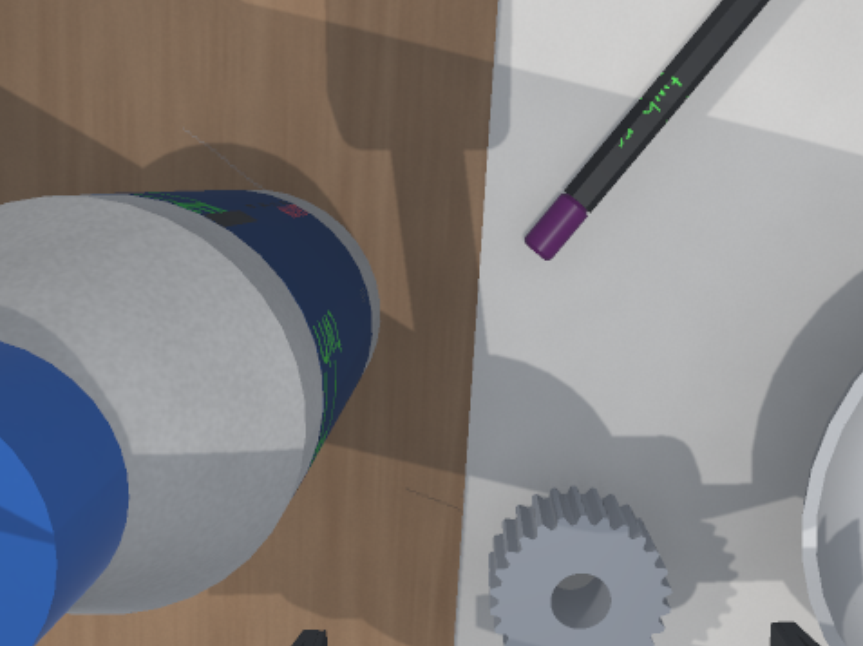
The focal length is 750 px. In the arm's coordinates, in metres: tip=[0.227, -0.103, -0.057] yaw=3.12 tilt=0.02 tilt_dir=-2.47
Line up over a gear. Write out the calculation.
Gear: pixel (590, 610)
Where the gripper would land: (543, 608)
Offset right in the picture ~ 0.011 m
Offset up in the picture ~ -0.005 m
Picture right, in the arm's axes = (cos(yaw), sin(yaw)) = (cos(3.12), sin(3.12)) = (-1.000, 0.022)
Picture up, in the arm's axes = (-sin(yaw), cos(yaw)) = (-0.022, -1.000)
Move = offset right * picture right + offset up * picture up = 0.011 * (-1.000, 0.022) + (-0.005) * (-0.022, -1.000) = (-0.011, 0.005) m
Target = tip + move = (0.227, -0.103) + (-0.011, 0.005) = (0.216, -0.098) m
Length of the move = sqrt((-0.011)**2 + 0.005**2) = 0.012 m
Already lined up (within 0.02 m)? 0.012 < 0.02, so yes
